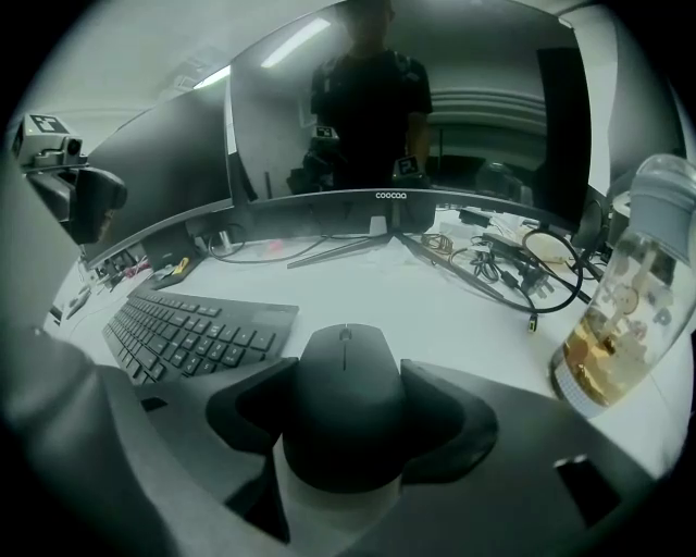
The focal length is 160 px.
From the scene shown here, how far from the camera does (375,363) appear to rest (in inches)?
4.01

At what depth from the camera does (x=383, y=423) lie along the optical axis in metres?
0.068

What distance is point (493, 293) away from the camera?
17.4 cm

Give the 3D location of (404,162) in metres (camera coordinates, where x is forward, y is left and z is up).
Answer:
(0.186, -0.072, 0.157)

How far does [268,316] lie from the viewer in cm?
14.1

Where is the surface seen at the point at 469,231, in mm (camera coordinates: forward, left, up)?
(374, -319, 131)

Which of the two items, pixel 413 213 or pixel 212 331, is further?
pixel 413 213

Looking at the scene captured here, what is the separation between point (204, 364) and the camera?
0.098 metres

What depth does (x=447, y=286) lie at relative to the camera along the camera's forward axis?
0.197 metres

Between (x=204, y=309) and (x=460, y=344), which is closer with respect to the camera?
(x=460, y=344)

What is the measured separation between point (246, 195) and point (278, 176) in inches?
4.19

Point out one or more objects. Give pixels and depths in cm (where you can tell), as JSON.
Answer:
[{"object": "clear jar", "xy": [625, 306]}, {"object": "black mouse", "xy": [346, 364], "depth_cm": 10.1}, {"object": "black keyboard", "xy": [190, 327]}]

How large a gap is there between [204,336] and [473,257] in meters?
0.375

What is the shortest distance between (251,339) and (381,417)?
0.365 feet

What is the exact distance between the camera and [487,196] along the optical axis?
0.166m

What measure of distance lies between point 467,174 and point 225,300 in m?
0.332

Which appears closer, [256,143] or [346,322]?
[346,322]

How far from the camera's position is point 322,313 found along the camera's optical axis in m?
0.177
